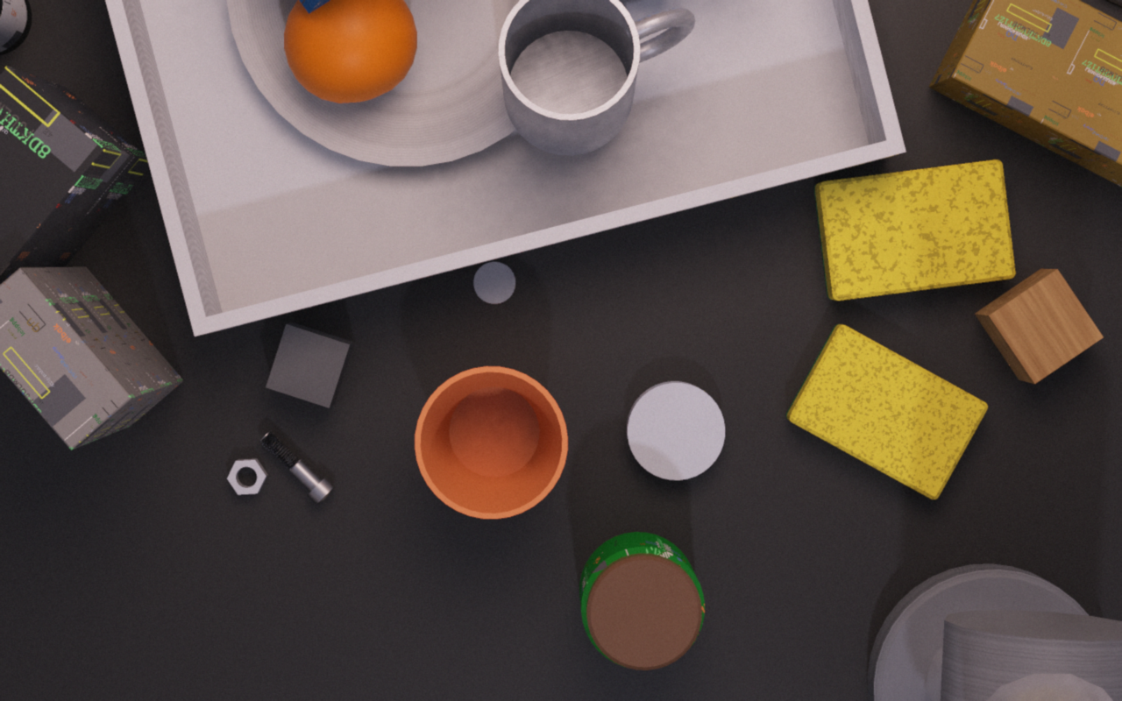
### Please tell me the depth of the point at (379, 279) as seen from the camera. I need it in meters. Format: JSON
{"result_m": 1.35}

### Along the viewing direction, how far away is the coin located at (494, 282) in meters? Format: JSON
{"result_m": 1.42}

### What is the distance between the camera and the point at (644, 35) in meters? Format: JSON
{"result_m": 1.31}

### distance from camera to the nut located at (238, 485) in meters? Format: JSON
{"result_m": 1.42}

